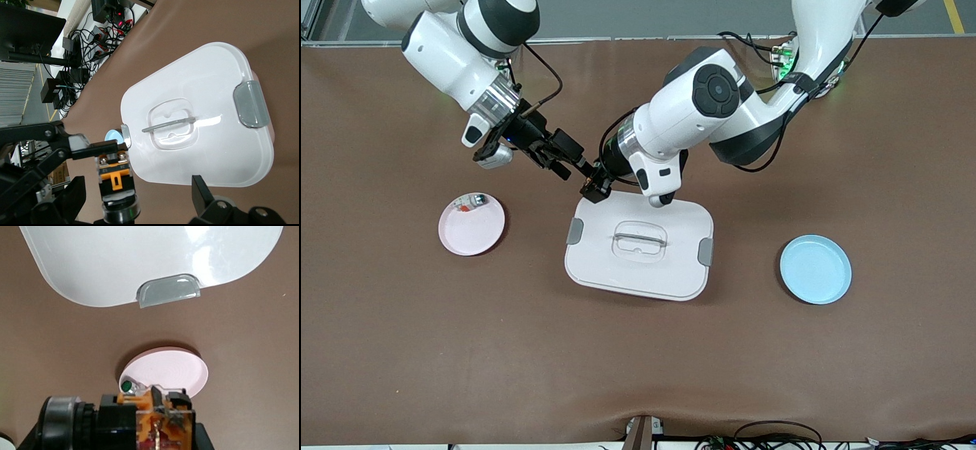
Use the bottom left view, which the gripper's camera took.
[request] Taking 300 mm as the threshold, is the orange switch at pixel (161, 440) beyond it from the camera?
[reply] no
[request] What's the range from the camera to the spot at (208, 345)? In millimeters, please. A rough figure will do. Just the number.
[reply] 611
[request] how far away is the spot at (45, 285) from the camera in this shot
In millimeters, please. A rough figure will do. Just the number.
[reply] 469
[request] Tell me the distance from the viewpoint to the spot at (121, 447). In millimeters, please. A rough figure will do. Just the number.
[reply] 128
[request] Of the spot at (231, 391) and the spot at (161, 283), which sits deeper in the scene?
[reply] spot at (231, 391)
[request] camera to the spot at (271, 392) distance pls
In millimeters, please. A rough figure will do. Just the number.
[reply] 754
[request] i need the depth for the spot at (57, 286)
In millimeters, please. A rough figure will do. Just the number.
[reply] 298
